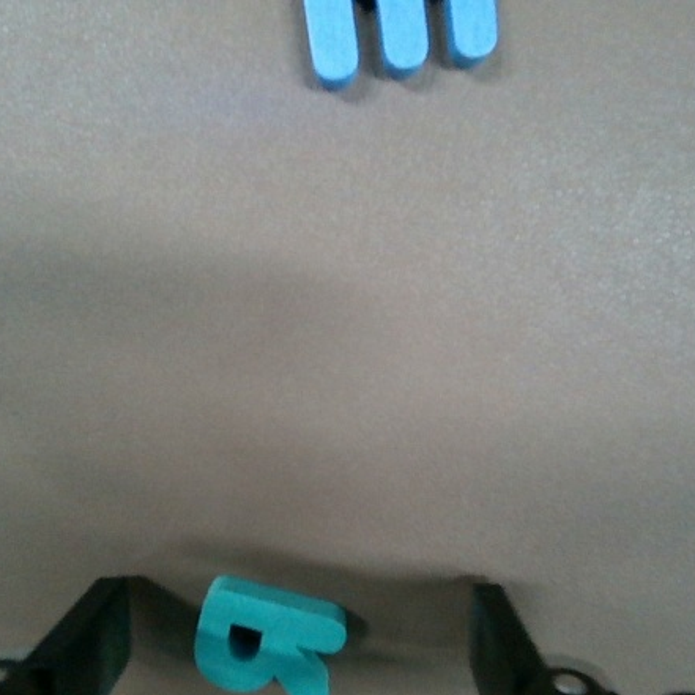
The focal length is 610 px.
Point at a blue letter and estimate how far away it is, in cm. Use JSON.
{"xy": [262, 634], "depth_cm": 13.8}
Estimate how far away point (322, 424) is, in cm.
13.7
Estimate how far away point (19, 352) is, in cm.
13.5
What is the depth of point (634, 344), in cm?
13.3
